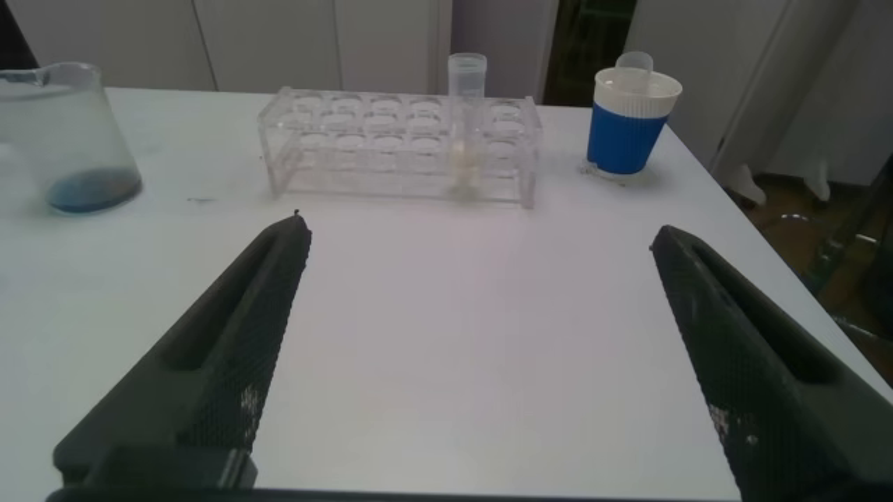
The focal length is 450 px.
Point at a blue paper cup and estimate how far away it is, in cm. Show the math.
Pixel: (636, 92)
Edges: (628, 174), (640, 69)
Apparent size = √((640 - 628)² + (174 - 69)²) = 106 px
Physical size ≈ 9.8 cm
Depth = focal length · physical size / apparent size = 450 · 9.8 / 106 = 41.6 cm
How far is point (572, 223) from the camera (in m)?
0.399
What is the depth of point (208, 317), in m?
0.086
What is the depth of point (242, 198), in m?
0.414
